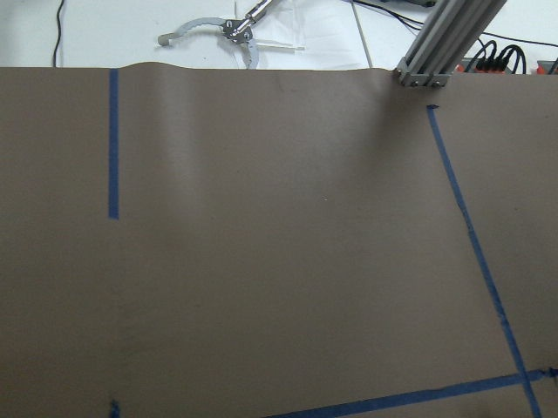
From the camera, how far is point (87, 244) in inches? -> 15.6 inches
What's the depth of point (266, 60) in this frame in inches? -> 25.7 inches
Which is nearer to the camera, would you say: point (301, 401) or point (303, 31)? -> point (301, 401)
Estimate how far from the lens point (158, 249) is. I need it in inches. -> 16.0 inches
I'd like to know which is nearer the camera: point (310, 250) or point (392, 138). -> point (310, 250)
